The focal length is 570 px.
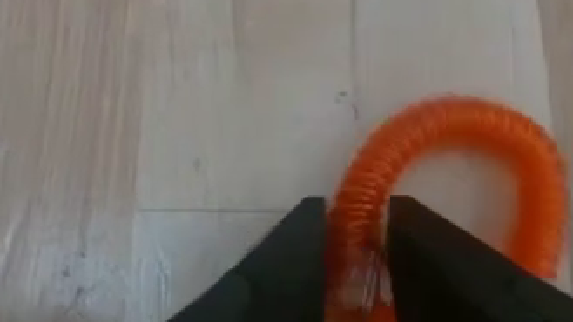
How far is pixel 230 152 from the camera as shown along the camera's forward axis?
111mm

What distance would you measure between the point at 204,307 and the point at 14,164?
0.06 m

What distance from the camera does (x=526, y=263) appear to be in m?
0.10

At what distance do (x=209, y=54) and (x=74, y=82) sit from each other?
0.089ft

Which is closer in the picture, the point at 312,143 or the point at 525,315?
the point at 525,315

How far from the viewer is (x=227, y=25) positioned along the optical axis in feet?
0.38

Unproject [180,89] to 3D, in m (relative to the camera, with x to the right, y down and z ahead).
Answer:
(-0.021, -0.014, 0.113)

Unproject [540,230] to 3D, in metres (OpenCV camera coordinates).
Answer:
(0.047, 0.013, 0.103)

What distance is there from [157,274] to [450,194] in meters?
0.06

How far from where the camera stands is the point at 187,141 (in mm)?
111

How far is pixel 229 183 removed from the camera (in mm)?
110

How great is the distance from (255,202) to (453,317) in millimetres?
49

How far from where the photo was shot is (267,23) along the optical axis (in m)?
0.12

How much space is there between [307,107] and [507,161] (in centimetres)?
4.1

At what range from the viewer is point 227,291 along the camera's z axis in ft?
0.23

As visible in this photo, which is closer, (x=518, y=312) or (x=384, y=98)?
(x=518, y=312)

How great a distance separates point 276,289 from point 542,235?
0.06 metres

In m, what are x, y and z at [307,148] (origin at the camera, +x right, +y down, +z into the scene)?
(0.004, -0.003, 0.113)

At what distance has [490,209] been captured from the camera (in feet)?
0.36

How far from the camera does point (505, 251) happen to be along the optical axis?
107 mm
